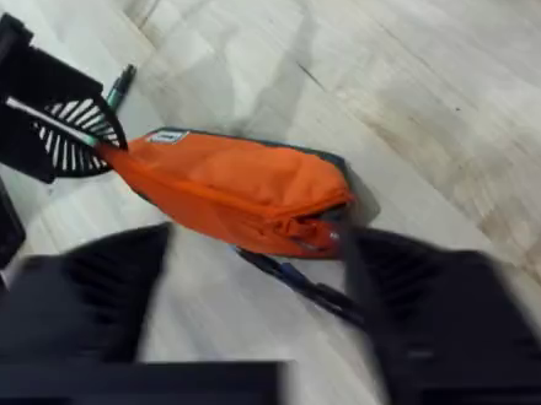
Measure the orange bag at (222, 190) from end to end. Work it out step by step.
Physical span ~ 17.8 cm
Opposite edges: (118, 173), (341, 211)
Apparent span = sqrt((341 - 118)**2 + (211 - 173)**2) = 226 px
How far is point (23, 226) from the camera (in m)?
0.578
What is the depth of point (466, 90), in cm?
32.2
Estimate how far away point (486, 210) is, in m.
0.306
